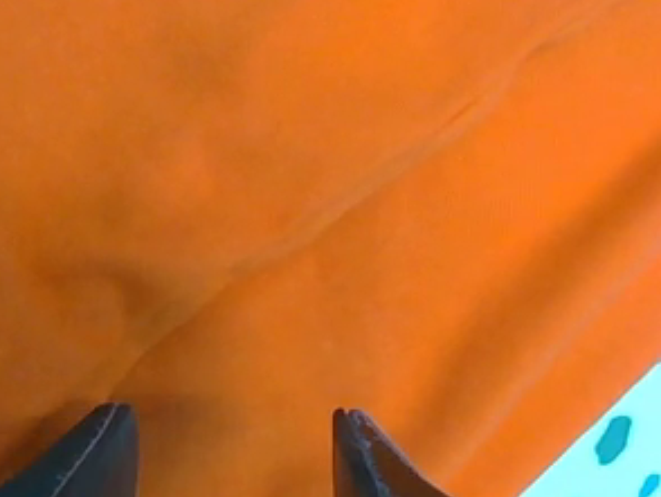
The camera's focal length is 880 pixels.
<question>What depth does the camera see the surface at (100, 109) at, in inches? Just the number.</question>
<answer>5.9</answer>
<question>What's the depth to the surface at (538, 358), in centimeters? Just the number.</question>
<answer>22.1</answer>
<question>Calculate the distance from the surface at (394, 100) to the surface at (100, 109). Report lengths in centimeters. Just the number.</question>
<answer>6.2</answer>
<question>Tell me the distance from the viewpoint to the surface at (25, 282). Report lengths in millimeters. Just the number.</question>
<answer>147</answer>
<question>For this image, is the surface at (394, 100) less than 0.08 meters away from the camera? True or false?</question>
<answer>False.</answer>
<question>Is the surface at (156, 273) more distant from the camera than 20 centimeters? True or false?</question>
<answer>False.</answer>
